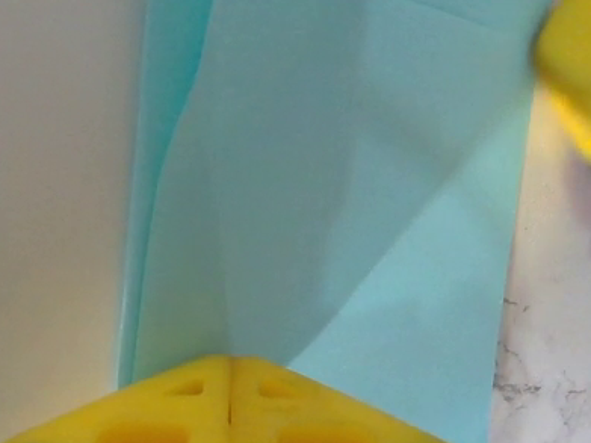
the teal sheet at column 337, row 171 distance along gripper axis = 2 cm
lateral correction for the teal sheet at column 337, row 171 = Right
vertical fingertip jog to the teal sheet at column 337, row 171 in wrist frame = 3 cm up
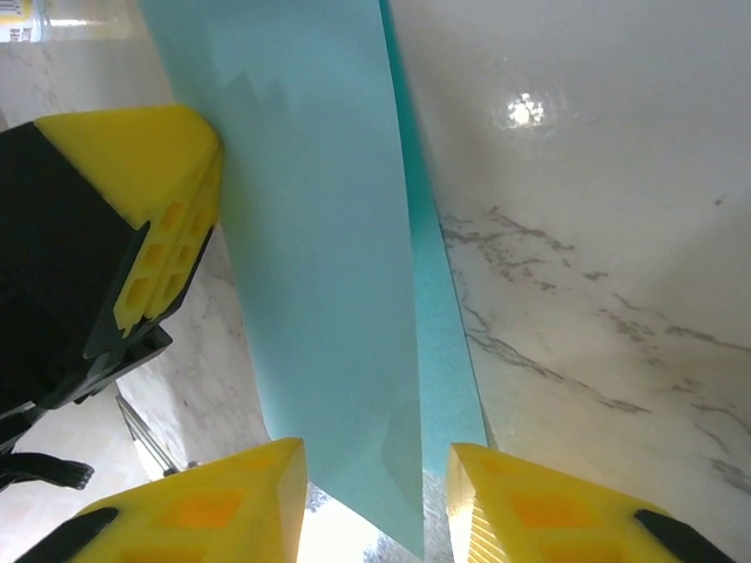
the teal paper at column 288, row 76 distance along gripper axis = 5 cm
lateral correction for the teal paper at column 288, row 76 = Left
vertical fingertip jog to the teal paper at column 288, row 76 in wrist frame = 7 cm up
